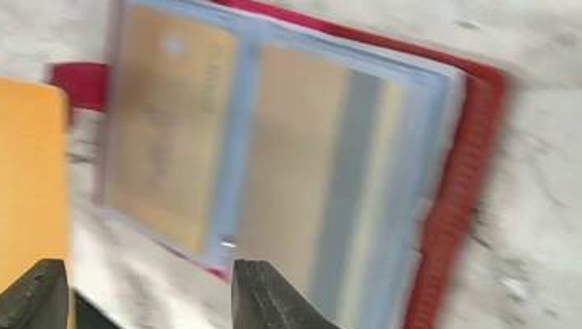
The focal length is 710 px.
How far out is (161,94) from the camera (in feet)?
0.858

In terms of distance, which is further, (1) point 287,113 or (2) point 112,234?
(2) point 112,234

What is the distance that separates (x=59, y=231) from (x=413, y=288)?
0.341 ft

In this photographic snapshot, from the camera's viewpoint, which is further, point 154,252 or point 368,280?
point 154,252

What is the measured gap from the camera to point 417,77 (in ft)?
0.648

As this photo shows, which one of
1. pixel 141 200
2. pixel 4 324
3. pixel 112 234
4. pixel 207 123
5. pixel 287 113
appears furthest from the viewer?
pixel 112 234

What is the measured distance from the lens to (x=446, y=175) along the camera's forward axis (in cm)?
20.1

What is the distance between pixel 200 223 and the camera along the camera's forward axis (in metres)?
0.261

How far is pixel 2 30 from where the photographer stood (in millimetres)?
341

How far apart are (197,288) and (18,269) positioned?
0.096 m

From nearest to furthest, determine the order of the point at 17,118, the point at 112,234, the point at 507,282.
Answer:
1. the point at 17,118
2. the point at 507,282
3. the point at 112,234

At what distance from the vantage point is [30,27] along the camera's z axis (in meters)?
0.326

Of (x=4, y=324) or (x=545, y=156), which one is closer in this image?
(x=4, y=324)

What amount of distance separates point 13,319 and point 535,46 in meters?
0.146

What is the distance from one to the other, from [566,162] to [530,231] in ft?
0.069

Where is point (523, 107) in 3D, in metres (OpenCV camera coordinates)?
(0.059, -0.015, 0.195)

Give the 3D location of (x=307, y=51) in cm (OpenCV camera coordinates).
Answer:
(0.4, -3.4, 21.7)

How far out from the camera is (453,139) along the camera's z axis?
0.198m

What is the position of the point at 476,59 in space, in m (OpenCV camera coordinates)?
(0.048, -0.028, 0.200)

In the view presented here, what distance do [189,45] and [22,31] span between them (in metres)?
0.128

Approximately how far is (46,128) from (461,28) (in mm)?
114

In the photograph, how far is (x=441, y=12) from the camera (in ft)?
0.668

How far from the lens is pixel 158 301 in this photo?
0.302 meters
